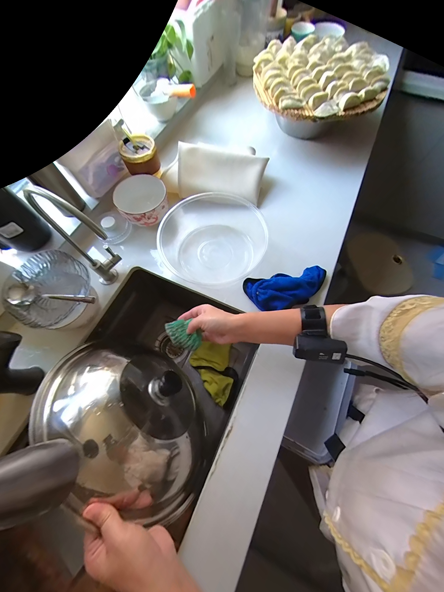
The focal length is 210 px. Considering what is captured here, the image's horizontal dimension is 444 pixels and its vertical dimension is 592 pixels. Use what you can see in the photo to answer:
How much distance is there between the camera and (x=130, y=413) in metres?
0.39

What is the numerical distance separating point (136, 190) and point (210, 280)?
0.28 m

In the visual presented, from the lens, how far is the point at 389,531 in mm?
175

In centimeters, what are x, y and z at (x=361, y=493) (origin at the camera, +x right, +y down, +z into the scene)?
(13.7, 19.4, 20.6)

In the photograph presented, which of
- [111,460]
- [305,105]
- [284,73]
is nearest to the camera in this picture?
[111,460]

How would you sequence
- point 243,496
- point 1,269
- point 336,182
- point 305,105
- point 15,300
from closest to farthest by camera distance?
point 243,496 < point 15,300 < point 1,269 < point 305,105 < point 336,182

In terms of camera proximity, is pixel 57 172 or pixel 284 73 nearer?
pixel 57 172

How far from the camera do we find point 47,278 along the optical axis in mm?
420

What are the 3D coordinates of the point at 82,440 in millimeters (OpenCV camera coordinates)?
(-198, 205, 298)

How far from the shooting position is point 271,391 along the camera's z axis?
392 mm

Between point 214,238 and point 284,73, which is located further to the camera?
point 284,73

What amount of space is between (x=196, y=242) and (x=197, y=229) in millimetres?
42

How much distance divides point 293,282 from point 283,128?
1.928 ft

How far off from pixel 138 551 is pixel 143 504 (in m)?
0.07

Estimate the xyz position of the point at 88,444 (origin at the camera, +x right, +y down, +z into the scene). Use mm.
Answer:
(-185, 206, 292)

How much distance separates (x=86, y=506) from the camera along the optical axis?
0.836 ft

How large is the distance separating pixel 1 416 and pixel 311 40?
1.22 metres

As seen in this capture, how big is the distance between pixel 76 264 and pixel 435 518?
1.860 ft

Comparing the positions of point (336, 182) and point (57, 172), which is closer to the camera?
point (57, 172)

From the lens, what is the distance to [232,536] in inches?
13.06

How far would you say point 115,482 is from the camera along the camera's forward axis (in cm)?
29.2

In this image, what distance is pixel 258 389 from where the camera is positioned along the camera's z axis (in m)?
0.40

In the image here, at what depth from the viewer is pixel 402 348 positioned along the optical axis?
0.776 ft
